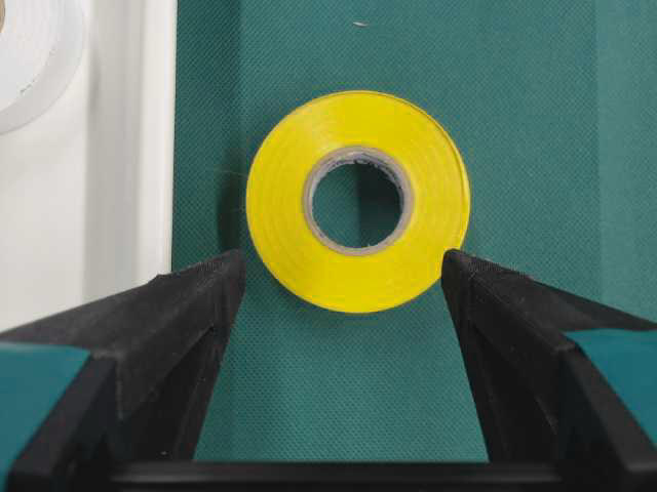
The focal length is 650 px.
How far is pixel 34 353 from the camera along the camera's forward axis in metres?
0.09

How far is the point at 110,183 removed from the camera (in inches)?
9.09

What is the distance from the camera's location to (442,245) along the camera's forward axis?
211 millimetres

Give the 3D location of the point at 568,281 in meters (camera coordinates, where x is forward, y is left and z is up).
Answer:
(0.228, -0.087, -0.014)

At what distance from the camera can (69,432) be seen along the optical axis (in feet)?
0.29

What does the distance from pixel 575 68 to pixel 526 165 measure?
0.04 meters

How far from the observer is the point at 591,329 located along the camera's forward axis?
4.10 inches

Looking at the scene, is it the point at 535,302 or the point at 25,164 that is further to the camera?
the point at 25,164

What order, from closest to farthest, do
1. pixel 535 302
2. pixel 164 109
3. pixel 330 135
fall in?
pixel 535 302
pixel 164 109
pixel 330 135

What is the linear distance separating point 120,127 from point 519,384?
165 millimetres

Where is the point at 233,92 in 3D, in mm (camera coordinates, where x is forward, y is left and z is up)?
(235, 31, 54)

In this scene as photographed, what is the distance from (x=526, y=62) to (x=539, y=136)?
2.8 centimetres

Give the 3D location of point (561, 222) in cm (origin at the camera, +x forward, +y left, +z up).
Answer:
(23.0, -8.6, 0.6)

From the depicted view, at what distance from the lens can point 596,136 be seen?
0.762ft

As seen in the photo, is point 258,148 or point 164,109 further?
point 258,148

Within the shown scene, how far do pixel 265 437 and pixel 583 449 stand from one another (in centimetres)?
15.1

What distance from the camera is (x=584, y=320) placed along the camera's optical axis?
108 millimetres

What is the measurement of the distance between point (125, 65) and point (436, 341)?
0.484 feet

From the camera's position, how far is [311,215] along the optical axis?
0.22 m

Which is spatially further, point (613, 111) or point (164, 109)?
point (613, 111)

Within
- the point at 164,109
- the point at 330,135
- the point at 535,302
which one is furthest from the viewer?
the point at 330,135

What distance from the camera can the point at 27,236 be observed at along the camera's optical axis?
23.1cm

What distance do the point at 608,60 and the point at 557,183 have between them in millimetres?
49
